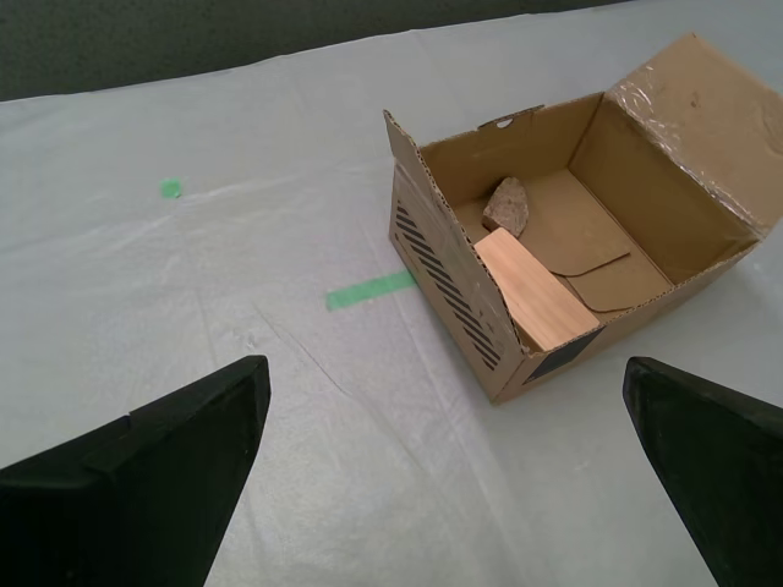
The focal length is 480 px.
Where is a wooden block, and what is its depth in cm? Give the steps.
Location: (507, 208)
Endpoints: (491, 198), (527, 216)
Size in pixels = sqrt((527 - 491)^2 + (216 - 198)^2) = 40 px
Physical size: about 4.0 cm
Distance from the camera = focal length * physical size / size in pixels = 480 * 4.0 / 40 = 48.0 cm
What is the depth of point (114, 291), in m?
0.418
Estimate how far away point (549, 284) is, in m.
0.413
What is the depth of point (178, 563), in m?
0.071
